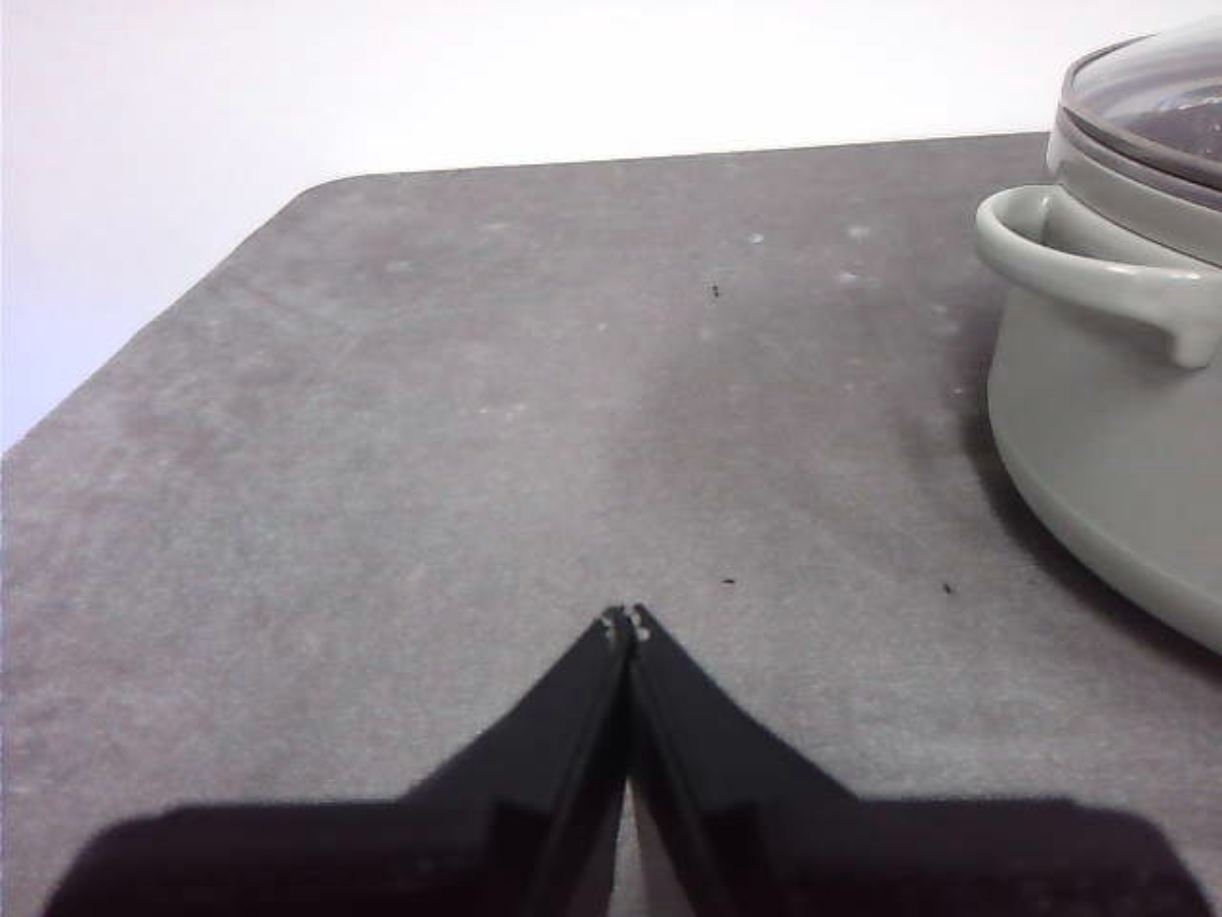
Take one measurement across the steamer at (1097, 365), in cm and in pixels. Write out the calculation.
Actual size ≈ 18.4 cm
Endpoints: (1097, 50), (1097, 574)
Size in pixels = 574 − 50 = 524 px
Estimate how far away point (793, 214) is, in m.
0.597
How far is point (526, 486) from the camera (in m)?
0.365
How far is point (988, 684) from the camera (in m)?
0.260
